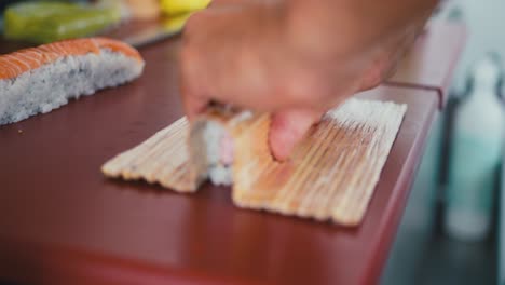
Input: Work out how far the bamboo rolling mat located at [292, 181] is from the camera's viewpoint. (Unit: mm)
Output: 683 millimeters.
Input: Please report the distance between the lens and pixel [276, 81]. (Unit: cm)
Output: 62.5 centimeters.
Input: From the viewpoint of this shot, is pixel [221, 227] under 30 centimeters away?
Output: Nope.
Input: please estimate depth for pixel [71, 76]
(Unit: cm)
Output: 88.2 centimeters.
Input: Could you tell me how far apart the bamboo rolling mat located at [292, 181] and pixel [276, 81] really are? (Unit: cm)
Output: 9.1 centimeters.
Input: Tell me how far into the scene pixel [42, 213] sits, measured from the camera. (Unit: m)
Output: 0.665 meters.
